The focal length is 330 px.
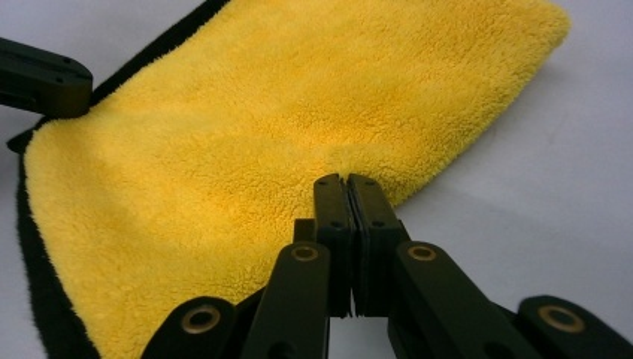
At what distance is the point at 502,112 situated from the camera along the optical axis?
0.127m

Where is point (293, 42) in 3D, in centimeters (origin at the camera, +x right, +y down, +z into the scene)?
(-1.1, -6.6, 15.6)

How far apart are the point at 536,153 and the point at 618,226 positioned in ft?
0.108

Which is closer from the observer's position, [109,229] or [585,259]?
[585,259]

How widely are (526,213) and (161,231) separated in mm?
130

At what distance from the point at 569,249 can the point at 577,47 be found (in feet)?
0.277

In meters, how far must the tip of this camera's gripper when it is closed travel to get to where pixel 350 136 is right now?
0.021

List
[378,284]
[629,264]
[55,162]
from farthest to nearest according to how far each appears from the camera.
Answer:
[55,162], [629,264], [378,284]

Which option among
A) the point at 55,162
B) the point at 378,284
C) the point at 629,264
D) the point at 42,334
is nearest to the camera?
the point at 378,284

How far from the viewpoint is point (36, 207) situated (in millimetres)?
142

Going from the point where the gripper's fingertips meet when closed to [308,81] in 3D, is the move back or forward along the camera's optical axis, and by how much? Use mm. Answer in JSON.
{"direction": "forward", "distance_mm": 25}

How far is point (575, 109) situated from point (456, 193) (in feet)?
0.182

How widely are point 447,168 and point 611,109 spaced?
64 mm

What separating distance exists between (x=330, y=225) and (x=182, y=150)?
0.090 m

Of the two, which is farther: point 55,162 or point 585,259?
point 55,162

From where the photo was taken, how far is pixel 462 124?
0.326 feet

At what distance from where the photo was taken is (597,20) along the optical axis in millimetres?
133

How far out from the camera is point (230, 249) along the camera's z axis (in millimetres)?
104

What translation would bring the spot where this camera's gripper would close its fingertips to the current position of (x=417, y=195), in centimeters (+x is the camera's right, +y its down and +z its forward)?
(2.7, -0.1, 0.1)

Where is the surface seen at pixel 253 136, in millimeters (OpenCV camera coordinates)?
(-25, -17, 131)

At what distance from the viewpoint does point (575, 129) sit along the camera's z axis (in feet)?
0.386

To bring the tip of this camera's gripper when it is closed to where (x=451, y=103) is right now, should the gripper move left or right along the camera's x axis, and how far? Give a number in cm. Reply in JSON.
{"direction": "right", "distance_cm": 3.3}

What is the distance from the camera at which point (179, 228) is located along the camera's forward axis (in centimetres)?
11.8

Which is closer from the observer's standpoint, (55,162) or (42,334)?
(42,334)

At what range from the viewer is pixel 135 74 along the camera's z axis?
0.187m

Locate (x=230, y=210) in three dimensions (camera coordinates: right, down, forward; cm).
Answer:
(-3.0, 1.1, 11.4)

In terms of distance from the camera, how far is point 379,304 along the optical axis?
0.075 metres
